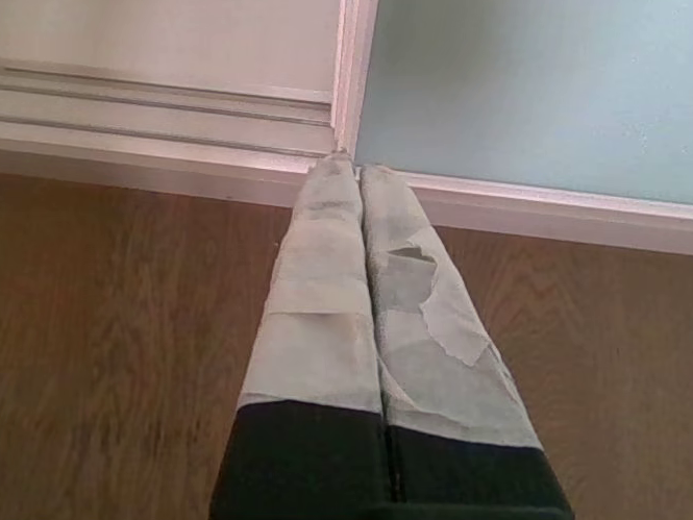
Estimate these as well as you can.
- I want to know how far the door located at 664,17 is from the camera.
Options: 89.6 centimeters | 46.8 centimeters
- 46.8 centimeters
- i need the depth for the spot at pixel 134,197
Options: 38.5 centimeters | 75.3 centimeters | 19.6 centimeters
- 75.3 centimeters
- Estimate depth: the spot at pixel 258,74.
Options: 121.2 centimeters | 74.1 centimeters
- 74.1 centimeters
- Which one's further back, the spot at pixel 369,82 or the spot at pixel 247,105?
Options: the spot at pixel 369,82 | the spot at pixel 247,105
- the spot at pixel 247,105
- The spot at pixel 392,55 is how far from the camera?
Options: 52.2 centimeters | 82.3 centimeters
- 52.2 centimeters
- What's the z-distance of the spot at pixel 624,347 from the camera?
Options: 72.5 centimeters | 19.5 centimeters | 37.6 centimeters
- 72.5 centimeters
